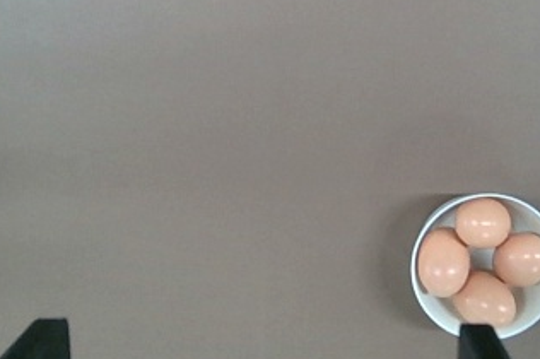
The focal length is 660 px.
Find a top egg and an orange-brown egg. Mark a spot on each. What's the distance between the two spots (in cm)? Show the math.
Top egg: at (482, 221), depth ≈ 51.1 cm
Orange-brown egg: at (486, 300), depth ≈ 50.5 cm
Difference across the image ≈ 5.9 cm
Depth difference = 51.1 - 50.5 = 0.6 cm
Straight-line distance = √(difference across the image² + depth difference²) = √(5.9² + 0.6²) = 5.9 cm
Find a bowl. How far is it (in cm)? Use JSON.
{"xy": [535, 300], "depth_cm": 52.1}
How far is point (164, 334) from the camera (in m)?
0.574
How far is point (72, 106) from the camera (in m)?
0.556
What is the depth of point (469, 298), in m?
0.512
